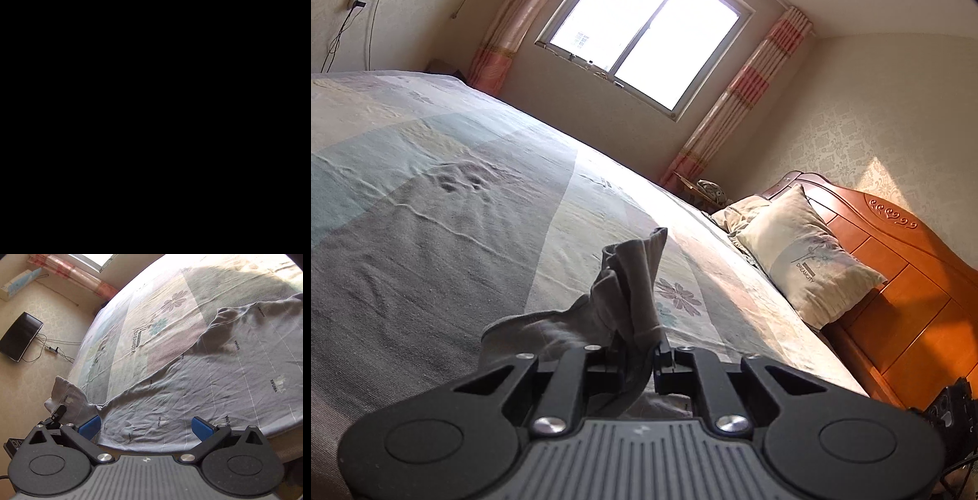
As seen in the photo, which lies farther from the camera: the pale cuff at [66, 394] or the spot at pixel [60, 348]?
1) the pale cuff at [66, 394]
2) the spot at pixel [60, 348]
2
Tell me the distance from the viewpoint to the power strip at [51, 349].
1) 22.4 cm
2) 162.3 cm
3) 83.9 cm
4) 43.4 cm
2
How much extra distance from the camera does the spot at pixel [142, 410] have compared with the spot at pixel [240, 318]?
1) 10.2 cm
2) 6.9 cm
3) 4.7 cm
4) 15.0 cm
1
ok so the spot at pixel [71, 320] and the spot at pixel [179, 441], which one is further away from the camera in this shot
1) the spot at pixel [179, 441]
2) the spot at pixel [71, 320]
2
